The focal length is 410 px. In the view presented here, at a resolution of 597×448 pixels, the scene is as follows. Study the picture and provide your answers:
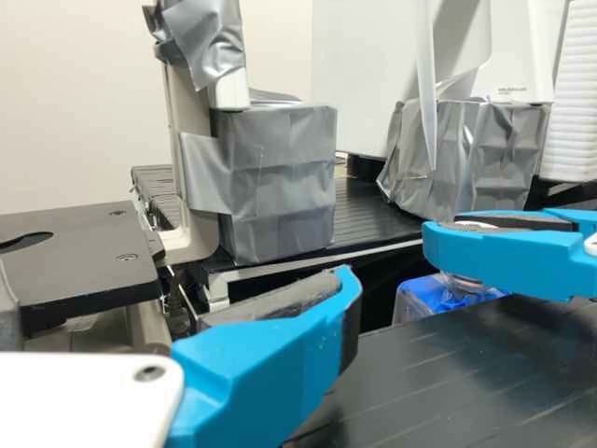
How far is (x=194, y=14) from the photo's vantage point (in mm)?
241

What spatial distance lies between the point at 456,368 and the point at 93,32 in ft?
3.275

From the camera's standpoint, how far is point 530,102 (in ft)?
1.167

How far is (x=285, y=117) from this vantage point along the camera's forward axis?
0.945 feet

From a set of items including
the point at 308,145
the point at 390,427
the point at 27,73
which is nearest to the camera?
the point at 390,427

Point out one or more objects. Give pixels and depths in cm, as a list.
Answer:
- bottle (437, 301): 29.0 cm

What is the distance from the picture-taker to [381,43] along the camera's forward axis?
49.6cm

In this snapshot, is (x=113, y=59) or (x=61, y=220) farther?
(x=113, y=59)

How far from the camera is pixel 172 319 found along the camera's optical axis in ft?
1.184

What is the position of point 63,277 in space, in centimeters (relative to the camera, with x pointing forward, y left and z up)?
(23.1, 13.1, -3.0)

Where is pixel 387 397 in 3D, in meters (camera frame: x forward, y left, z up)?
(0.177, -0.038, -0.075)

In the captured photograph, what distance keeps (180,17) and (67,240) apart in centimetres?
16.6

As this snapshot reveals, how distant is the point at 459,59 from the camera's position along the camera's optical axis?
16.85 inches

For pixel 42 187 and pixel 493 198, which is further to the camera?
pixel 42 187

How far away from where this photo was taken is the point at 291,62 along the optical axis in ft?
3.686

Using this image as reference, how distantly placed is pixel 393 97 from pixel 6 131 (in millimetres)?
844

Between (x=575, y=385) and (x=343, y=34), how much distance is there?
0.482 meters

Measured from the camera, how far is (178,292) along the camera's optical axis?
0.370m
